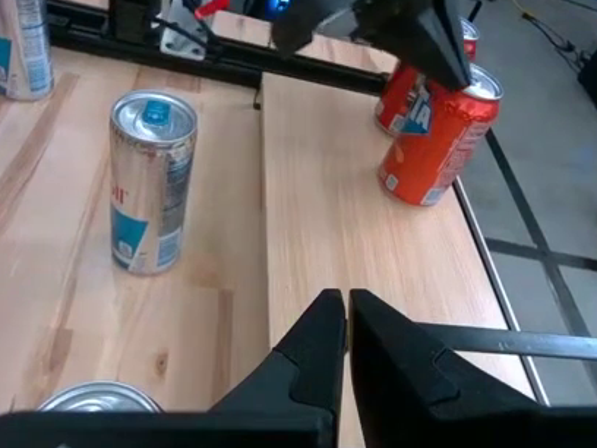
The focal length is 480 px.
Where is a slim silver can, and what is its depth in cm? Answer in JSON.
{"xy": [154, 119], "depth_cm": 28.9}
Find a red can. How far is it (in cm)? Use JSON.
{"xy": [452, 116], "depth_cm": 37.4}
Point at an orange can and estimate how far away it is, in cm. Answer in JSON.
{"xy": [404, 82], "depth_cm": 47.3}
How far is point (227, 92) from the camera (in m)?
0.560
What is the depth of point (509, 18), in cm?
380.5
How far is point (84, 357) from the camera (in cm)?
31.5
